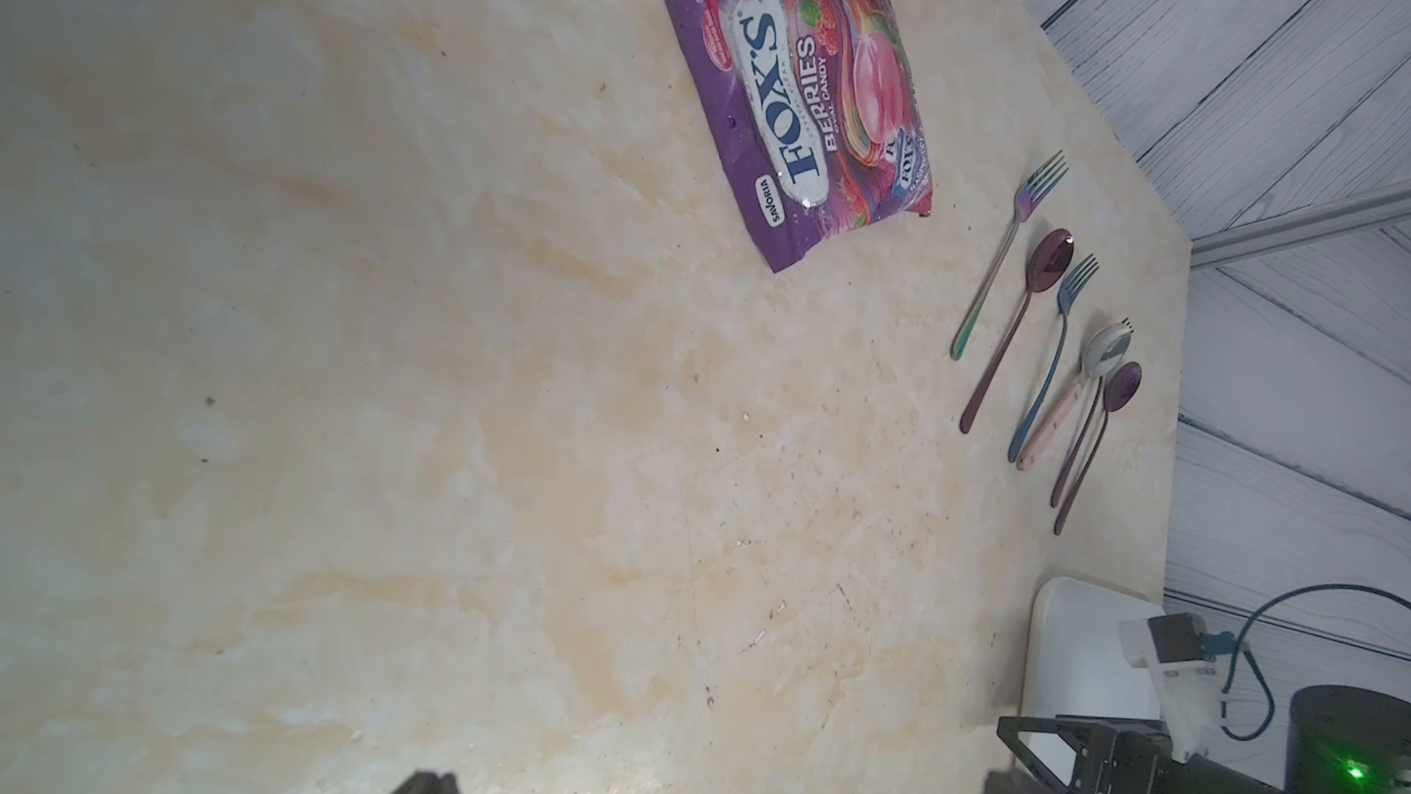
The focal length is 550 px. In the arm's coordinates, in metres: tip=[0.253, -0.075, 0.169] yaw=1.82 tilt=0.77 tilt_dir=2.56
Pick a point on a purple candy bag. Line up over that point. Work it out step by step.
Purple candy bag: at (791, 47)
Spot straight below the gripper: (469, 603)
Gap right in the image: about 0.141 m
Gap up in the image: about 0.245 m
Image right, in the arm's axes = (cos(yaw), sin(yaw)) = (cos(1.82), sin(1.82)) = (-0.247, 0.969)
Image up, in the arm's axes = (-sin(yaw), cos(yaw)) = (-0.969, -0.247)
Move = gap right * image right + gap up * image up = 0.141 * (-0.247, 0.969) + 0.245 * (-0.969, -0.247) = (-0.272, 0.076) m
New position = tip + move = (0.253, -0.075) + (-0.272, 0.076) = (-0.019, 0.001) m
Distance to move = sqrt((-0.272)^2 + 0.076^2) = 0.282 m
Lined up before moving (within 0.02 m)? 0.282 >= 0.02, so no
